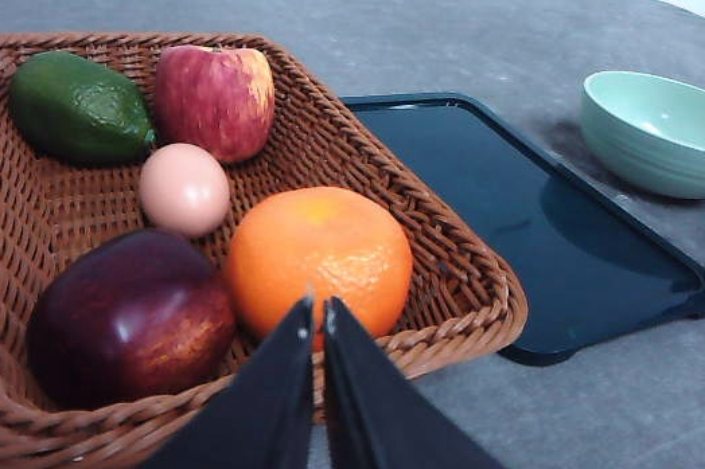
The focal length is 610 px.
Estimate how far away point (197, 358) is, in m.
0.203
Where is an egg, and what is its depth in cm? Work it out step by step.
Location: (183, 188)
Endpoints: (137, 190), (229, 190)
Size in the image = 229 - 137 = 92 px
Physical size ~ 4.5 cm
Distance from the camera = focal length * physical size / size in the image = 610 * 4.5 / 92 = 29.8 cm
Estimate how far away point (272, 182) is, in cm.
37.2
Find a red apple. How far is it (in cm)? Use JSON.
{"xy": [214, 98], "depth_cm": 33.5}
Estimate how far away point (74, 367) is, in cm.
18.9
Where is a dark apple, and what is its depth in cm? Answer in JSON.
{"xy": [129, 313], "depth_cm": 19.3}
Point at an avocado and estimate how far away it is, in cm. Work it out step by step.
Location: (80, 108)
Endpoints: (10, 85), (155, 141)
Size in the image = sqrt((155 - 10)**2 + (141 - 85)**2) = 155 px
Physical size ~ 8.2 cm
Distance from the camera = focal length * physical size / size in the image = 610 * 8.2 / 155 = 32.3 cm
